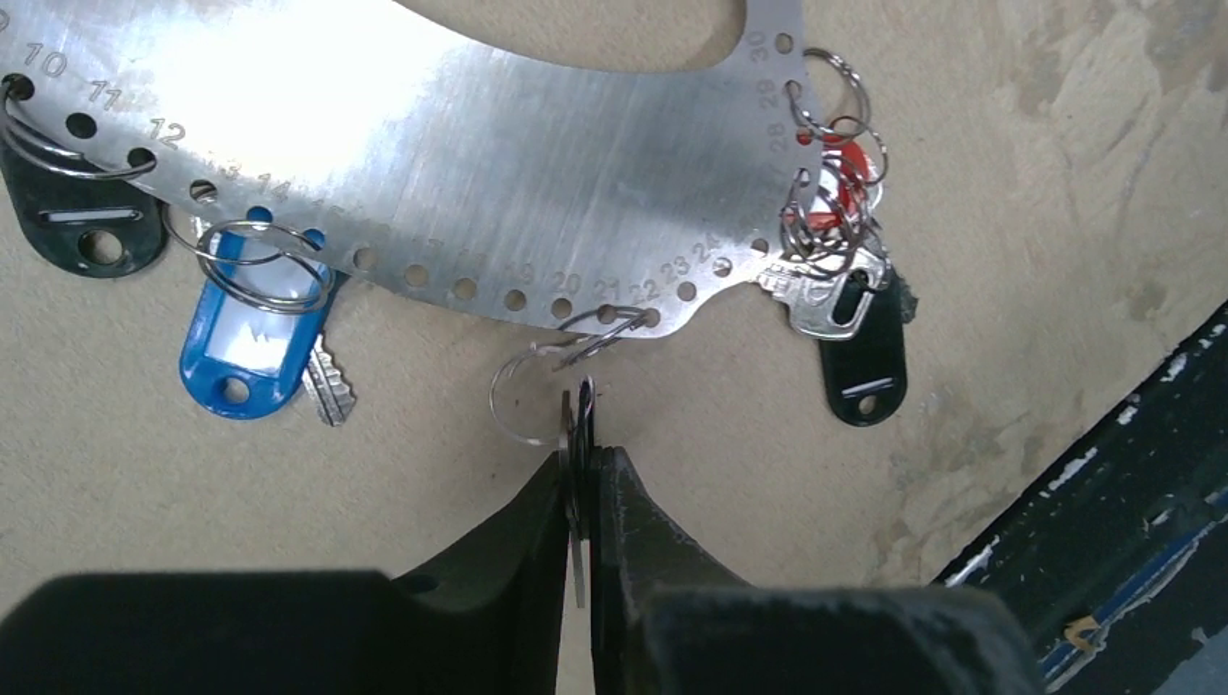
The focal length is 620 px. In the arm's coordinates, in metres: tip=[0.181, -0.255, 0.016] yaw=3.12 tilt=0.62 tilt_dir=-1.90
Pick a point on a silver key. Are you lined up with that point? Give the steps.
Silver key: pixel (330, 391)
Where the gripper would land if lowered vertically: (584, 442)
Offset right in the picture ≈ -0.057 m
Offset up in the picture ≈ 0.018 m
Picture right, in the arm's axes = (cos(yaw), sin(yaw)) = (cos(3.12), sin(3.12)) = (-1.000, 0.022)
Picture up, in the arm's axes = (-sin(yaw), cos(yaw)) = (-0.022, -1.000)
Move = offset right * picture right + offset up * picture up = -0.057 * (-1.000, 0.022) + 0.018 * (-0.022, -1.000) = (0.057, -0.019) m
Goal = tip + move = (0.181, -0.255) + (0.057, -0.019) = (0.238, -0.274) m
Distance to move = sqrt(0.057^2 + (-0.019)^2) = 0.060 m
Lined up (within 0.02 m)? 0.060 >= 0.02, so no
